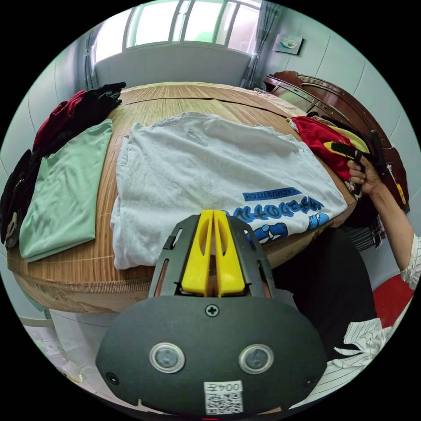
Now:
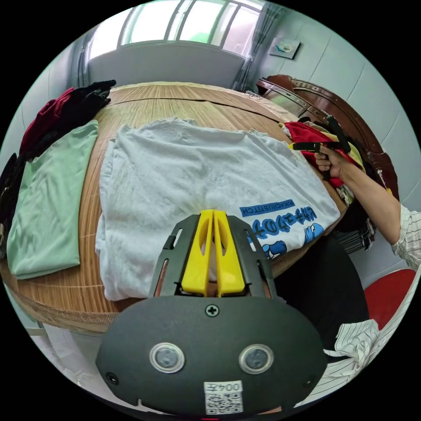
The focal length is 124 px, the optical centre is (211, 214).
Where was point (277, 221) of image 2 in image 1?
[280, 207]
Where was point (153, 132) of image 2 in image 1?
[163, 128]
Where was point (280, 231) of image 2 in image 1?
[282, 216]
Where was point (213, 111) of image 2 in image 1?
[220, 108]
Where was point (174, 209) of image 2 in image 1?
[181, 192]
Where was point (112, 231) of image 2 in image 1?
[126, 208]
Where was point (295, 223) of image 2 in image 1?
[299, 211]
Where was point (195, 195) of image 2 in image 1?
[201, 180]
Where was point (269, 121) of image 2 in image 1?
[276, 116]
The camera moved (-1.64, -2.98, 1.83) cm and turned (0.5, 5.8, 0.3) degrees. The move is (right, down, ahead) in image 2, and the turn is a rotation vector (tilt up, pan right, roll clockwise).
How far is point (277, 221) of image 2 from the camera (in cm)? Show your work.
Match in image 1: (280, 207)
Lens distortion: too large to triangulate
Depth ≈ 23.8 cm
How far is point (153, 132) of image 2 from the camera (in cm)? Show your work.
Match in image 1: (163, 128)
Lens distortion: too large to triangulate
Depth ≈ 25.8 cm
